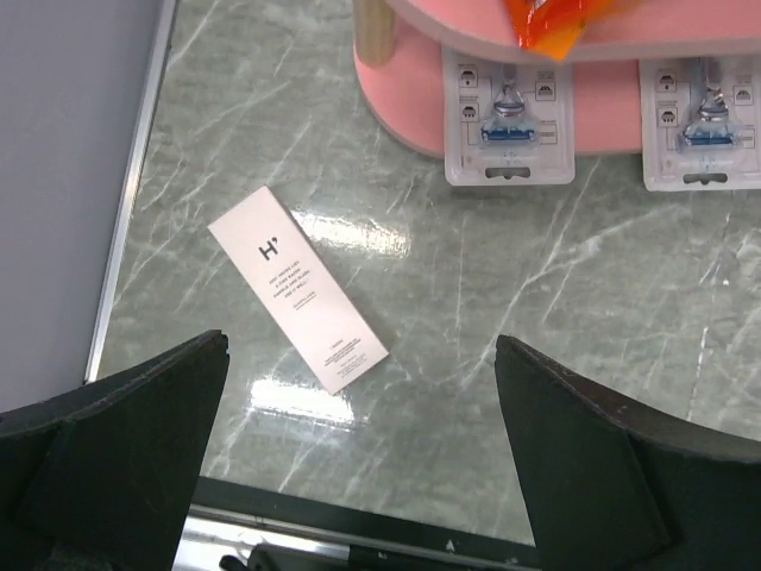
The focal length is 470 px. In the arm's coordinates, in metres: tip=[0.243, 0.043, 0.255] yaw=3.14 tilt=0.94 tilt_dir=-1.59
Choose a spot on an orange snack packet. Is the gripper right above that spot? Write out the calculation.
Orange snack packet: pixel (548, 26)
Spot straight below the gripper: (366, 327)
Error right in the image ≈ 0.072 m
Error up in the image ≈ 0.123 m
Image right, in the arm's axes = (cos(yaw), sin(yaw)) = (cos(3.14), sin(3.14)) = (-1.000, 0.002)
Image up, in the arm's axes = (-sin(yaw), cos(yaw)) = (-0.002, -1.000)
Move = error right · image right + error up · image up = 0.072 · (-1.000, 0.002) + 0.123 · (-0.002, -1.000) = (-0.072, -0.123) m
New position = tip + move = (0.243, 0.043) + (-0.072, -0.123) = (0.171, -0.080) m
Distance to move = √((-0.072)² + (-0.123)²) = 0.143 m
Lined up (within 0.02 m)? 0.143 ≥ 0.02, so no
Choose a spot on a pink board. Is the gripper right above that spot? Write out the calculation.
Pink board: pixel (402, 89)
Spot straight below the gripper: (366, 327)
Error right in the image ≈ 0.027 m
Error up in the image ≈ 0.190 m
Image right, in the arm's axes = (cos(yaw), sin(yaw)) = (cos(3.14), sin(3.14)) = (-1.000, 0.002)
Image up, in the arm's axes = (-sin(yaw), cos(yaw)) = (-0.002, -1.000)
Move = error right · image right + error up · image up = 0.027 · (-1.000, 0.002) + 0.190 · (-0.002, -1.000) = (-0.027, -0.190) m
New position = tip + move = (0.243, 0.043) + (-0.027, -0.190) = (0.216, -0.147) m
Distance to move = √((-0.027)² + (-0.190)²) = 0.192 m
Lined up (within 0.02 m)? 0.192 ≥ 0.02, so no
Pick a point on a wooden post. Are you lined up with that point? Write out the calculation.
Wooden post: pixel (378, 44)
Spot straight below the gripper: (366, 327)
Error right in the image ≈ 0.007 m
Error up in the image ≈ 0.208 m
Image right, in the arm's axes = (cos(yaw), sin(yaw)) = (cos(3.14), sin(3.14)) = (-1.000, 0.002)
Image up, in the arm's axes = (-sin(yaw), cos(yaw)) = (-0.002, -1.000)
Move = error right · image right + error up · image up = 0.007 · (-1.000, 0.002) + 0.208 · (-0.002, -1.000) = (-0.007, -0.208) m
New position = tip + move = (0.243, 0.043) + (-0.007, -0.208) = (0.236, -0.165) m
Distance to move = √((-0.007)² + (-0.208)²) = 0.208 m
Lined up (within 0.02 m)? 0.208 ≥ 0.02, so no
